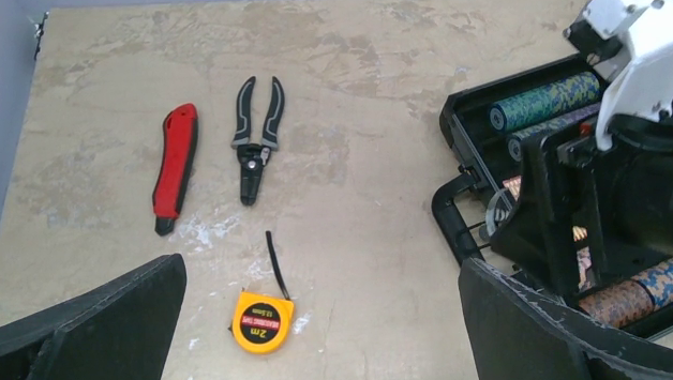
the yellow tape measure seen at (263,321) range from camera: 18 in.
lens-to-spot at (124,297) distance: 4 in.
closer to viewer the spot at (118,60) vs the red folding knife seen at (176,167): The red folding knife seen at (176,167).
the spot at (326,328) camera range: 19 in.
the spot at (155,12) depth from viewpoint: 25 in.
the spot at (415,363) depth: 18 in.
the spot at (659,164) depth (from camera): 9 in.
